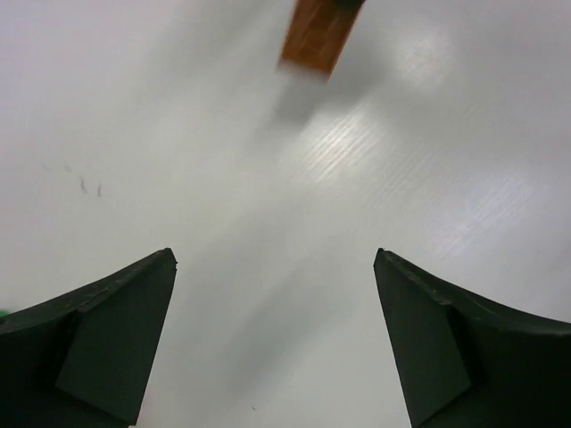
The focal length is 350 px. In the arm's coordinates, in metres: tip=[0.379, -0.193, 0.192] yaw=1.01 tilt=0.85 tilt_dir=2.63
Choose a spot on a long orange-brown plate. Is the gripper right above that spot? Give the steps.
Long orange-brown plate: at (319, 27)
Going straight down, the gripper lands at: (293, 230)
Offset right in the picture ~ 0.022 m
Offset up in the picture ~ 0.117 m
Picture right, in the arm's axes = (cos(yaw), sin(yaw)) = (cos(1.01), sin(1.01)) = (0.532, 0.847)
Picture up, in the arm's axes = (-sin(yaw), cos(yaw)) = (-0.847, 0.532)
Move = offset right * picture right + offset up * picture up = 0.022 * (0.532, 0.847) + 0.117 * (-0.847, 0.532) = (-0.087, 0.081) m
Goal = tip + move = (0.379, -0.193) + (-0.087, 0.081) = (0.292, -0.112) m
Length of the move = sqrt((-0.087)**2 + 0.081**2) = 0.119 m
Lined up (within 0.02 m)? 0.119 >= 0.02, so no
